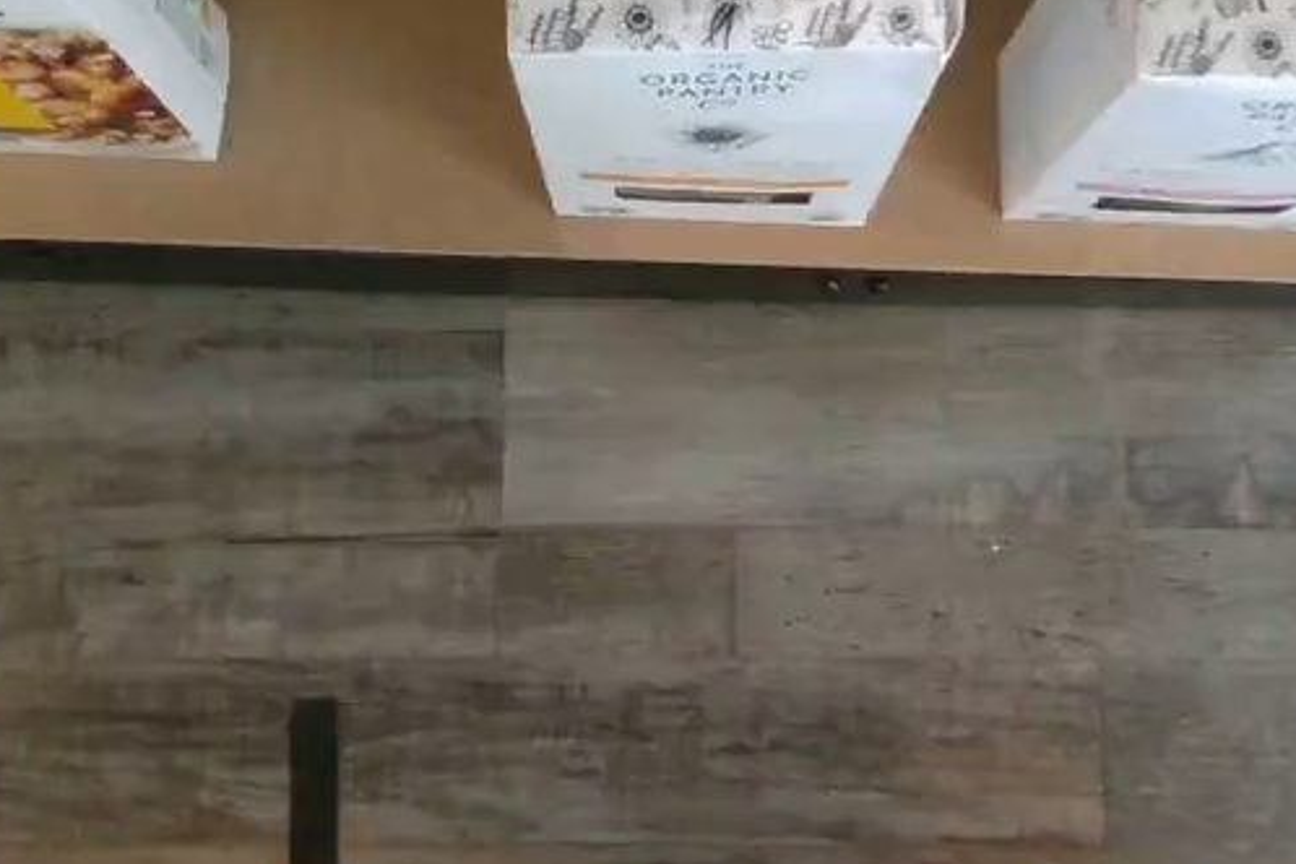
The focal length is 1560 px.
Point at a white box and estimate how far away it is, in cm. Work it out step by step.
Location: (740, 16)
Opposite edges: (507, 23), (955, 38)
Span in pixels = √((955 - 507)² + (38 - 23)²) = 448 px
True span ≈ 12.1 cm
Depth = focal length × true span / span in pixels = 1560 × 12.1 / 448 = 42.1 cm
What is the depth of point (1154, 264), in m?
0.609
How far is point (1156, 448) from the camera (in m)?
0.666
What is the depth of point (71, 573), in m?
0.641
